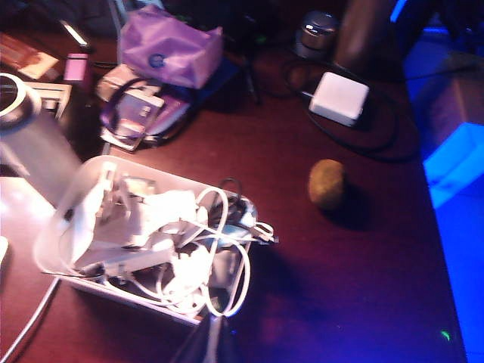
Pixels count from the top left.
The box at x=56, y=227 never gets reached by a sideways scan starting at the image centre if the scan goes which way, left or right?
right
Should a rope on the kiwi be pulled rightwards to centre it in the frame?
no
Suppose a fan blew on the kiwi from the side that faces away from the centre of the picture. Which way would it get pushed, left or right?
left
